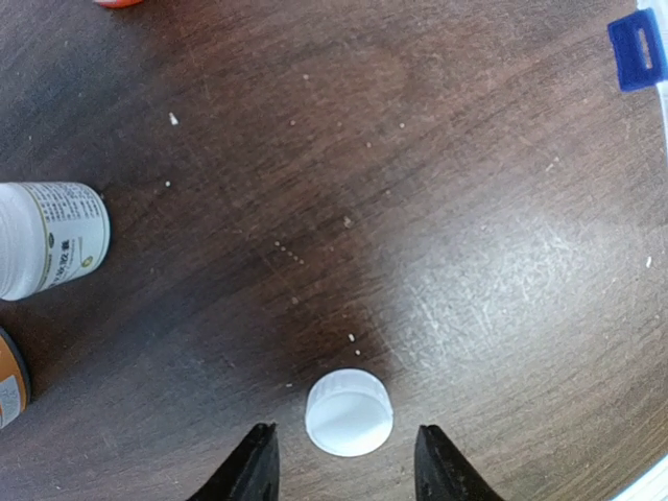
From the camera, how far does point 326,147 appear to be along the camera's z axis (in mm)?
104

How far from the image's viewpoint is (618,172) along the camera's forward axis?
0.349 ft

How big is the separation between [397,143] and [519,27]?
67 mm

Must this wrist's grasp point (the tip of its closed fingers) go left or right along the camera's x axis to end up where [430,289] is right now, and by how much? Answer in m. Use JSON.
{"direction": "right", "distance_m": 0.028}

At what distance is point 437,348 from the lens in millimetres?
116

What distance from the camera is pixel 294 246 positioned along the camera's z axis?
109 millimetres

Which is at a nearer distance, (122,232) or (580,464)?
(122,232)

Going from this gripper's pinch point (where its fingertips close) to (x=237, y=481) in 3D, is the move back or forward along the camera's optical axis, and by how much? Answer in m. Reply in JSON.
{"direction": "back", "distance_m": 0.030}

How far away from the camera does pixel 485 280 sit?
0.113m

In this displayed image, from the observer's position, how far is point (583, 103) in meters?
0.102

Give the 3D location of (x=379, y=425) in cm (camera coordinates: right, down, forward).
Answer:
(1.2, 5.4, 10.7)

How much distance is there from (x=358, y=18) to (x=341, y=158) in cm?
4.9

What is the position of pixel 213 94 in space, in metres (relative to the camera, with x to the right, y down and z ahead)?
(-0.042, -0.054, 0.100)

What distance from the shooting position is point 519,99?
0.102m

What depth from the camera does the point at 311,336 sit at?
11.5 centimetres

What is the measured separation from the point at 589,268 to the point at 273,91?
0.130 m

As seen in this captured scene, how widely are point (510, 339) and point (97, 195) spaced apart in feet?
0.516

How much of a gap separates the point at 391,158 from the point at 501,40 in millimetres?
61

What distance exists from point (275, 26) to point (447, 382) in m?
0.137

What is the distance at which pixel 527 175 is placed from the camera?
4.19 inches

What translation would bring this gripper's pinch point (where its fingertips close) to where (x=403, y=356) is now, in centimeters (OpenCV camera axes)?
(2.0, -2.0, 2.4)

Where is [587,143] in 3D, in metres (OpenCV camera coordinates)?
(0.091, -0.044, 0.104)

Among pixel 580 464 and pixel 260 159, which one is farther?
pixel 580 464

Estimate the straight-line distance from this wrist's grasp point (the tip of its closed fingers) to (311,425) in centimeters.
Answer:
2.0

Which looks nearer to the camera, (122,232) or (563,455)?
(122,232)
